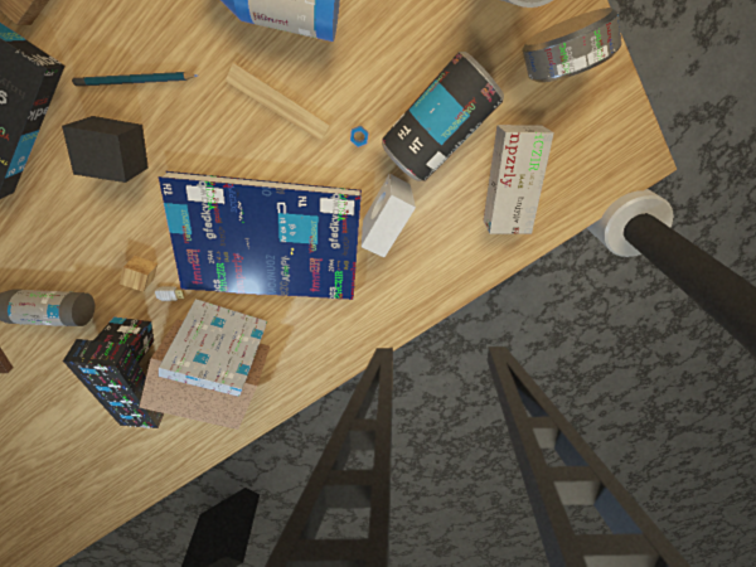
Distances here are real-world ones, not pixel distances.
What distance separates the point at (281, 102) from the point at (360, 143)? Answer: 9.3 centimeters
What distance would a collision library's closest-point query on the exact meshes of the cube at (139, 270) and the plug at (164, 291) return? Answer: 1.3 centimeters
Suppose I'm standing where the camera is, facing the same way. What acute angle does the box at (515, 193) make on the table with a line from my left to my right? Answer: 89 degrees
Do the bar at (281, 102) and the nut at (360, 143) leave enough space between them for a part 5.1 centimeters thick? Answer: no
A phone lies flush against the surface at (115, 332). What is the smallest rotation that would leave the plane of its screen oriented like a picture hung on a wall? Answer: 0 degrees
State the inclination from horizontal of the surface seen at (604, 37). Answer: 19 degrees
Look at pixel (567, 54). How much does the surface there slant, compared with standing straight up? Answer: 64 degrees
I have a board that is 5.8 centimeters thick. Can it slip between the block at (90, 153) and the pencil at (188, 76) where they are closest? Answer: no
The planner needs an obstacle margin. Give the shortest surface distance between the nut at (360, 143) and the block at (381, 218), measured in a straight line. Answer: 4.6 centimeters
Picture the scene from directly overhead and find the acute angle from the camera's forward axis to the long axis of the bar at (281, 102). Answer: 57 degrees
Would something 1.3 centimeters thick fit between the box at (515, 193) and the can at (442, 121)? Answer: yes
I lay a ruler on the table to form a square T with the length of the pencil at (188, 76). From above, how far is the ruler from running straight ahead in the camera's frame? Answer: 5 degrees
